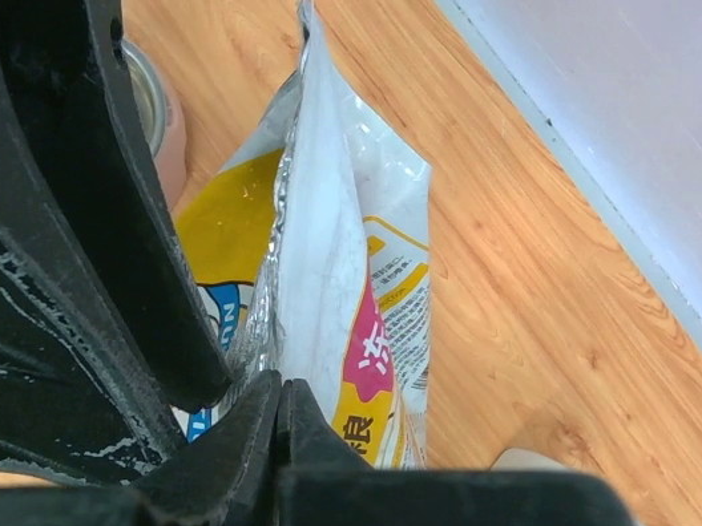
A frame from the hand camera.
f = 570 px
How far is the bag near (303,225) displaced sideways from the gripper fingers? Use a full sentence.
Measured left/right from the fingertips, the bag sits 0.6 cm to the right.
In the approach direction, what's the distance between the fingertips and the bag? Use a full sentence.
The bag lies ahead of the gripper tips, along the gripper axis, by 4.2 cm.
